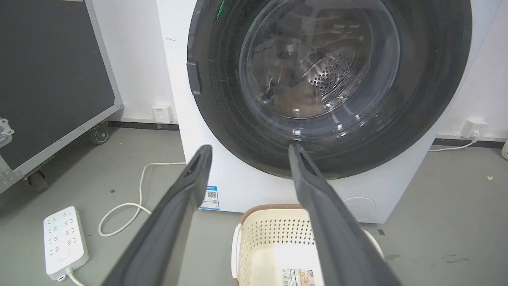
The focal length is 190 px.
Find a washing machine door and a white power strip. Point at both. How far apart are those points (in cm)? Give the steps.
Washing machine door: at (318, 71), depth ≈ 41.7 cm
White power strip: at (63, 238), depth ≈ 55.0 cm
Offset across the image ≈ 83.8 cm
Depth offset = 55.0 - 41.7 = 13.3 cm
Straight-line distance = √(offset across the image² + depth offset²) = √(83.8² + 13.3²) = 84.8 cm
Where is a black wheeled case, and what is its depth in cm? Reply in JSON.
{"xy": [48, 79], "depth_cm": 68.9}
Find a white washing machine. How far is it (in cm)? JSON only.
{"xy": [238, 187], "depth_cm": 56.9}
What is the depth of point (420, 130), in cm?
36.2
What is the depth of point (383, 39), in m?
0.354
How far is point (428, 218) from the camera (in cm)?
64.1
